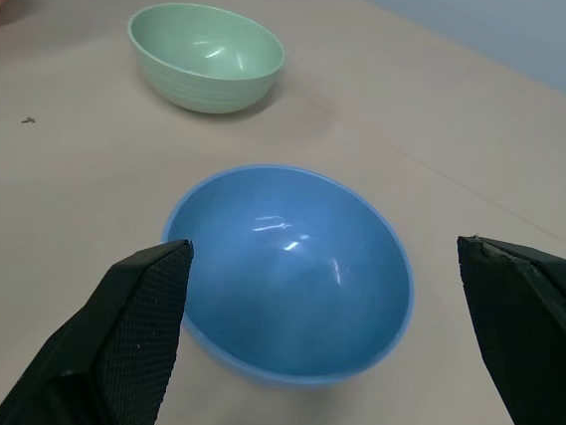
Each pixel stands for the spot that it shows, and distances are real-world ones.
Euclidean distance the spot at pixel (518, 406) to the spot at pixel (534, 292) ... 0.023 m
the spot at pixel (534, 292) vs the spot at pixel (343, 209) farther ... The spot at pixel (343, 209)
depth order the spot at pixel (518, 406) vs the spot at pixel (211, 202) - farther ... The spot at pixel (211, 202)
